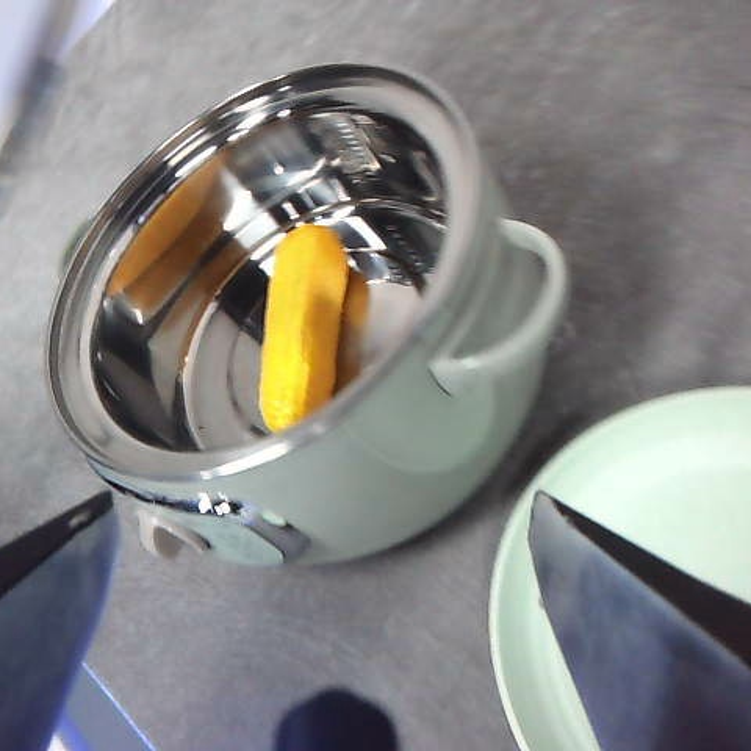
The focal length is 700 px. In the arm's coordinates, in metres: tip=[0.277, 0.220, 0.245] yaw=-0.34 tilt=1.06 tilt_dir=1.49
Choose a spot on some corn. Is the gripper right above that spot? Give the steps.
Corn: at (301, 327)
Where the gripper would land: (534, 723)
Error right in the image ≈ -0.077 m
Error up in the image ≈ 0.180 m
Image right, in the arm's axes = (cos(yaw), sin(yaw)) = (cos(-0.34), sin(-0.34)) = (0.943, -0.333)
Image up, in the arm's axes = (-sin(yaw), cos(yaw)) = (0.333, 0.943)
Move = error right · image right + error up · image up = -0.077 · (0.943, -0.333) + 0.180 · (0.333, 0.943) = (-0.013, 0.195) m
Target = tip + move = (0.277, 0.220) + (-0.013, 0.195) = (0.264, 0.415) m
Distance to move = √((-0.013)² + 0.195²) = 0.195 m
Lined up (within 0.02 m)? 0.195 ≥ 0.02, so no
